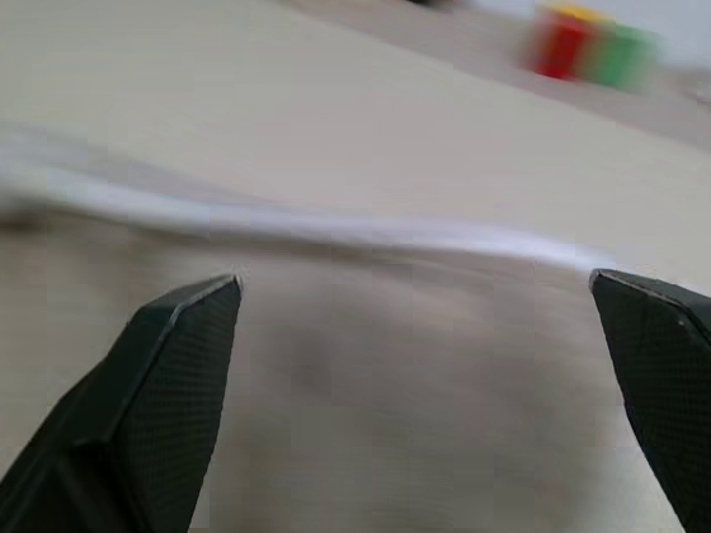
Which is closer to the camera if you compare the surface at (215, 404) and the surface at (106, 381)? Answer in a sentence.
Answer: The surface at (106, 381) is nearer the lens.
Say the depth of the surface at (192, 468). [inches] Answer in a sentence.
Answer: The surface at (192, 468) sits about 3.0 inches away.
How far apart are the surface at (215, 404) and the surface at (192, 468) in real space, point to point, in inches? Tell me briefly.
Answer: roughly 0.5 inches
